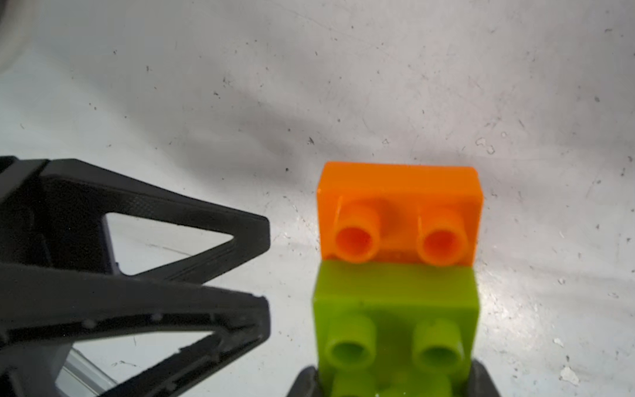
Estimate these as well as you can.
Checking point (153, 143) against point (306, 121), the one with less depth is point (306, 121).
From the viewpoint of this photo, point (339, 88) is eighteen centimetres away.
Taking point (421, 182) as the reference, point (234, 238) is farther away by ten centimetres.
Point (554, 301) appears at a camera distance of sixteen centimetres.
